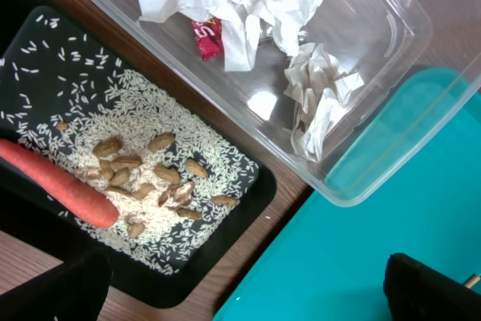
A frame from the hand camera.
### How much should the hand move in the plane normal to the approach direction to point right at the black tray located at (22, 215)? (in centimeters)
21.4 cm to the left / 9.4 cm down

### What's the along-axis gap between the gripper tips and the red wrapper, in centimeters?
17.6 cm

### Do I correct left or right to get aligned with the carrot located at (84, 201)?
left

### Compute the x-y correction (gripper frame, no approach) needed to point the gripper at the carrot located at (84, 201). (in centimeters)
15.3 cm to the left / 8.0 cm down

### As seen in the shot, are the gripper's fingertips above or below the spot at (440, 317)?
above

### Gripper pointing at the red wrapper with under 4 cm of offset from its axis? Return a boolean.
false

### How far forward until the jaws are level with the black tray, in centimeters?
15.1 cm

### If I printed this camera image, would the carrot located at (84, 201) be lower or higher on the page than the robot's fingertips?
higher

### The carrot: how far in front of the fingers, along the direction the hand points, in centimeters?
15.4 cm

